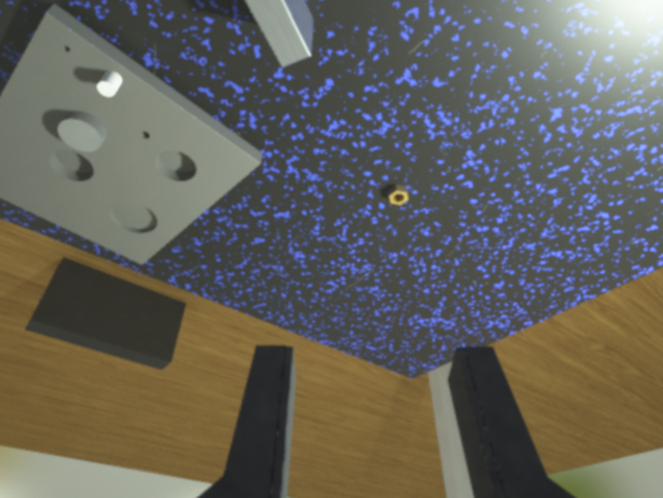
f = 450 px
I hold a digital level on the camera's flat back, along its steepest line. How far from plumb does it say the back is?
39 degrees
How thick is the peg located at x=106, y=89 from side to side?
1.1 centimeters
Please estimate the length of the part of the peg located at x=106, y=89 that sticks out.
1.4 centimeters
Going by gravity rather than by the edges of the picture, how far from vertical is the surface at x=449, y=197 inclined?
90 degrees
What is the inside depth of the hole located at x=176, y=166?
1.2 centimeters
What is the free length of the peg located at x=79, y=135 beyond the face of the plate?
1.0 centimeters
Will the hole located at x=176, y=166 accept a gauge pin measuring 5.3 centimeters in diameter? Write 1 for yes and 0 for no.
0
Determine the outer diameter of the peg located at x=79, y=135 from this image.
3.0 centimeters
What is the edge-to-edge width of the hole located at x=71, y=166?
3.4 centimeters
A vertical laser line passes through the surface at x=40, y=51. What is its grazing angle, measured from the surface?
90 degrees
